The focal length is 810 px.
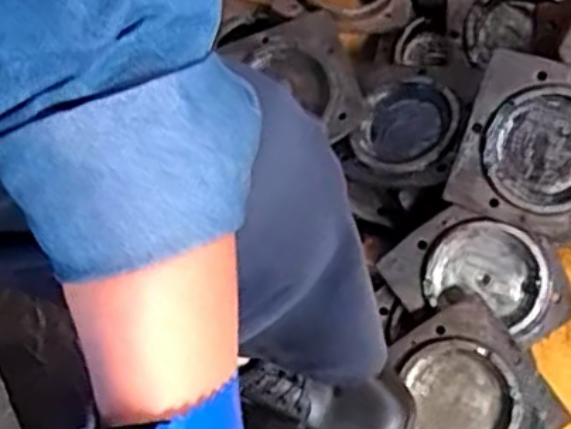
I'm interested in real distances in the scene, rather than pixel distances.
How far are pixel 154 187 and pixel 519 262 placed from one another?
2.017ft

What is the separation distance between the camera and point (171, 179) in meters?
0.302

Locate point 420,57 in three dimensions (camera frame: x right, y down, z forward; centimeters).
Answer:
(17.2, -20.0, 104.1)

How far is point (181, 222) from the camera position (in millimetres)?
305

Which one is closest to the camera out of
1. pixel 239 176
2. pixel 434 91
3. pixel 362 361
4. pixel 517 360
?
pixel 239 176

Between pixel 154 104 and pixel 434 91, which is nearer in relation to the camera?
pixel 154 104

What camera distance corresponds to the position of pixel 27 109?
1.004ft

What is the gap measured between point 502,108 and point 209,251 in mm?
588

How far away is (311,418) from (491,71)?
0.399 meters

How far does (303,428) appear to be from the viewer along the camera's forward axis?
0.770 m

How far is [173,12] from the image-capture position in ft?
1.032

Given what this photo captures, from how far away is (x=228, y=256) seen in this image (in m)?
0.330

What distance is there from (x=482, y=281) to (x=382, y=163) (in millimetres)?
165

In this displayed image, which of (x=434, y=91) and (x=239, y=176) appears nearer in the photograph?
(x=239, y=176)

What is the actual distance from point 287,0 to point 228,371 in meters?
0.776

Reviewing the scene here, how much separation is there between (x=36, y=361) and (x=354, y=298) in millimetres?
477

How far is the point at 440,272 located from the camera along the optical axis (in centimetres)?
84.0

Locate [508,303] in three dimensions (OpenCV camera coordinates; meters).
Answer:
(0.230, 0.092, 0.845)

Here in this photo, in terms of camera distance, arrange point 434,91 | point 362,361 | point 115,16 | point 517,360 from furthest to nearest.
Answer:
point 434,91
point 517,360
point 362,361
point 115,16

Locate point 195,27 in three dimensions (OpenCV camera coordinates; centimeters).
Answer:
(-3.7, -7.6, 33.0)

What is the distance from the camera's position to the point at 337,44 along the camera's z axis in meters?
0.968

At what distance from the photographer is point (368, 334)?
0.575 meters

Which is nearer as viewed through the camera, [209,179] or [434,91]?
[209,179]
